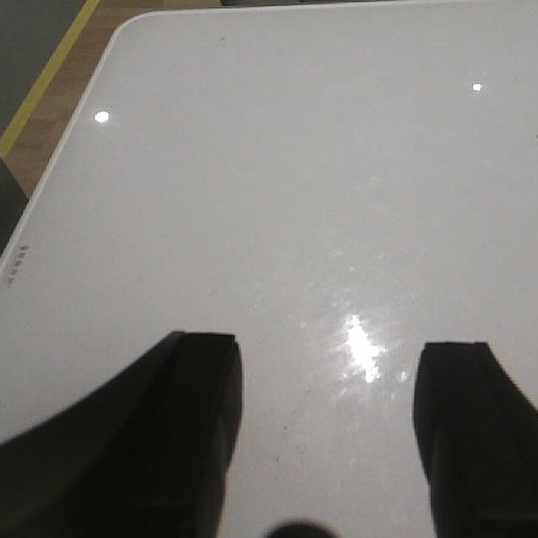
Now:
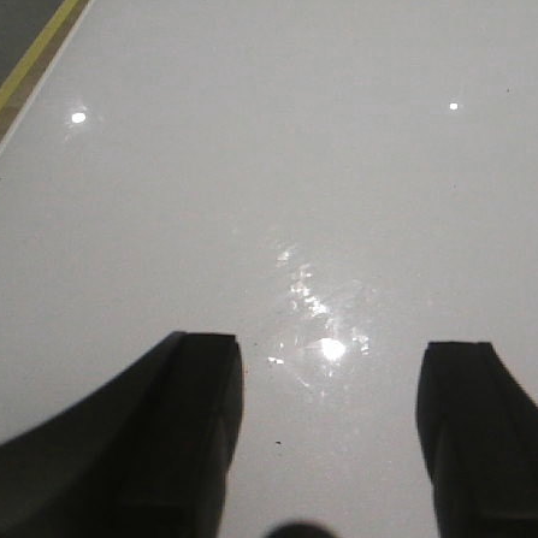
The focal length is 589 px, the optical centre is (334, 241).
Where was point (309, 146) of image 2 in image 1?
[336, 198]
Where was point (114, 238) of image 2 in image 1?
[145, 308]
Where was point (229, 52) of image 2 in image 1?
[250, 95]
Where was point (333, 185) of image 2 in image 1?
[362, 243]
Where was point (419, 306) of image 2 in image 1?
hidden
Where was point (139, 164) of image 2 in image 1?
[166, 224]
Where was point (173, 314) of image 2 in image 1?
hidden
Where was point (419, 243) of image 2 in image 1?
[452, 307]
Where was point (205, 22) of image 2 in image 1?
[225, 62]
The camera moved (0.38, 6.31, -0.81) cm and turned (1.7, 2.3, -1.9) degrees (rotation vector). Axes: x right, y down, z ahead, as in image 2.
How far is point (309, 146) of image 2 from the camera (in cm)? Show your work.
Match in image 1: (336, 198)
Lens distortion: small
Corrected for the turn = (336, 198) rotated by (-1.7, -2.3, 1.9) degrees = (313, 215)
Parallax in y = 215 − 146 = 69 px
Pixels from centre = 215 − 241 = -26 px
Depth = (focal length × move down − pixels from centre × move ahead) ÷ parallax = (589 × 6.31 − (-26) × (-0.81)) ÷ 69 = (3716.59 − 21.06) ÷ 69 = 3695.53 ÷ 69 = 53.6 cm
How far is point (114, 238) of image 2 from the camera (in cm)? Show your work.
Match in image 1: (145, 308)
Lens distortion: small
Corrected for the turn = (145, 308) rotated by (-1.7, -2.3, 1.9) degrees = (115, 320)
Parallax in y = 320 − 238 = 82 px
Pixels from centre = 320 − 241 = 79 px
Depth = (focal length × move down − pixels from centre × move ahead) ÷ parallax = (589 × 6.31 − 79 × (-0.81)) ÷ 82 = (3716.59 − (-63.99)) ÷ 82 = 3780.58 ÷ 82 = 46.1 cm
